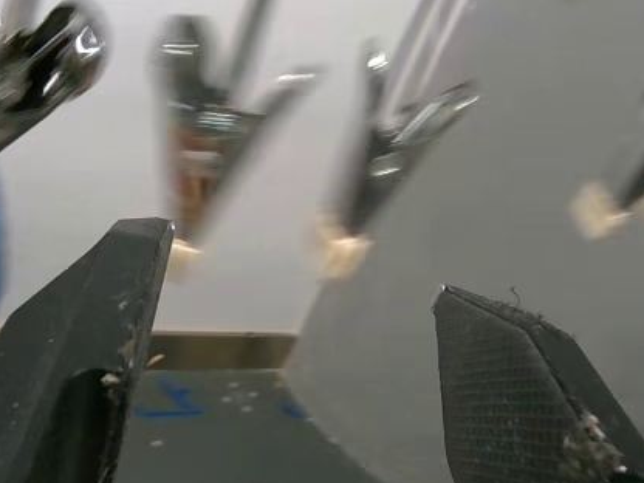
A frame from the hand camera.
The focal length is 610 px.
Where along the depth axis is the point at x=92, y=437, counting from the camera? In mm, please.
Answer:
Around 66 mm.
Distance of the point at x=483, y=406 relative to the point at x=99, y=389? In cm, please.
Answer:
Just about 5 cm.
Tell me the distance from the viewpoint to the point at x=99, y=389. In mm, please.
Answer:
It's 64 mm away.
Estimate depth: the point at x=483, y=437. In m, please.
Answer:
0.09 m.
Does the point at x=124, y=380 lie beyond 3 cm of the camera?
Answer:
Yes
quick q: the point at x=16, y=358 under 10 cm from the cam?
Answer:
Yes
